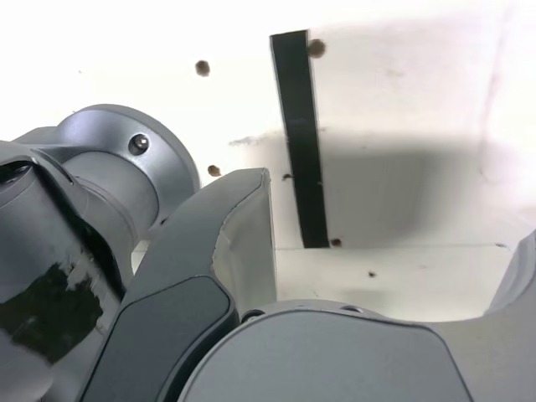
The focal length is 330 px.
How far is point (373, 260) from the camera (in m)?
0.248
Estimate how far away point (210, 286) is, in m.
0.072
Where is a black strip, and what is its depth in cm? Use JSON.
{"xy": [289, 46], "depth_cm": 17.1}
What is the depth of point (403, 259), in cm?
24.3
